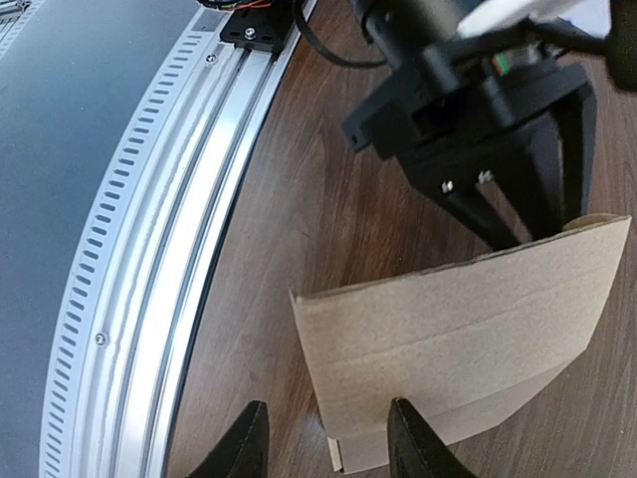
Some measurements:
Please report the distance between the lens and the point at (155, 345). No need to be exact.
24 centimeters
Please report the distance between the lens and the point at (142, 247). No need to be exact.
25 centimeters
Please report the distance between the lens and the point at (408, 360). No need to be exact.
9 centimeters
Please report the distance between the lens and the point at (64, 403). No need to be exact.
22 centimeters
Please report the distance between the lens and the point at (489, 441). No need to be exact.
22 centimeters
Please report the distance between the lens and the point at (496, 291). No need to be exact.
8 centimeters
